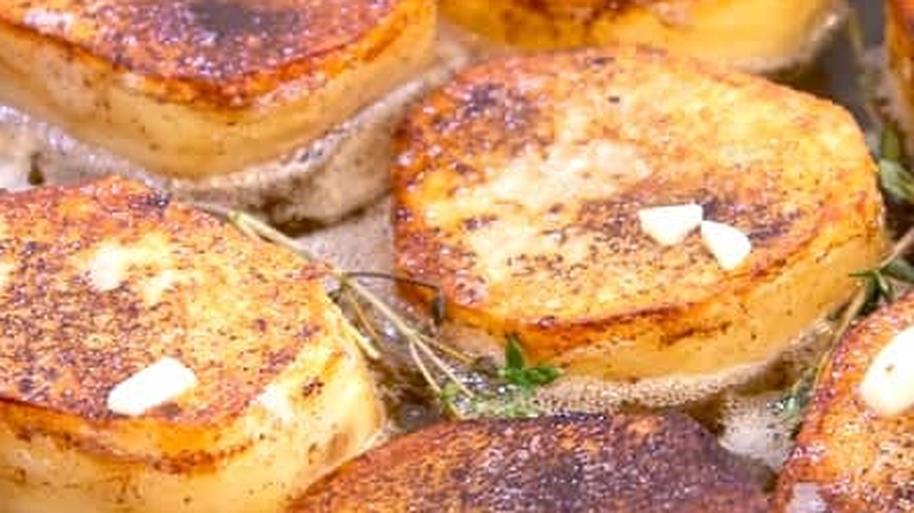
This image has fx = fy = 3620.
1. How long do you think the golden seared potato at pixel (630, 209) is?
I make the golden seared potato at pixel (630, 209) about 6.2 centimetres.
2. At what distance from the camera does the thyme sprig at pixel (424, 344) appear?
That's 45.3 centimetres.
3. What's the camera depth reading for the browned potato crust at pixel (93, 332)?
Looks like 44.2 centimetres.
